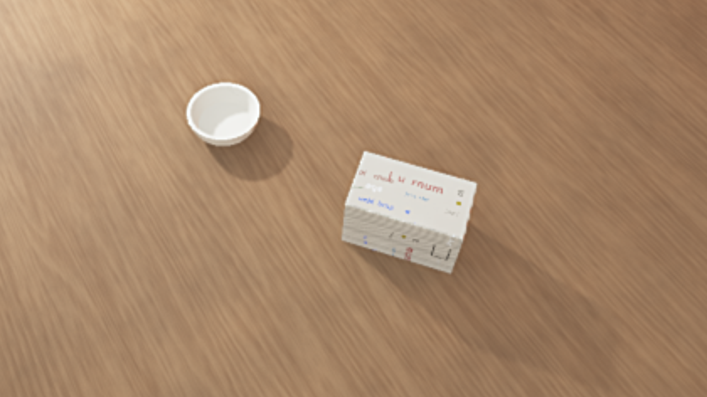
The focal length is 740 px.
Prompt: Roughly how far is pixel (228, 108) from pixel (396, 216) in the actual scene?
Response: 17.3 centimetres

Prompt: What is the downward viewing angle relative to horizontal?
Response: 58 degrees

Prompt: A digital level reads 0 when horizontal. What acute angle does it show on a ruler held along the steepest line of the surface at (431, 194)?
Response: 0 degrees

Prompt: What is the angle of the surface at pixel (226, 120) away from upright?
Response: 90 degrees

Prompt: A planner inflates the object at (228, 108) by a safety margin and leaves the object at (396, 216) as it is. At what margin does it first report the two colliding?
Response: 8.8 centimetres

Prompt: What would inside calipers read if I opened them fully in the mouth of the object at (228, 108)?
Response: 4.9 centimetres

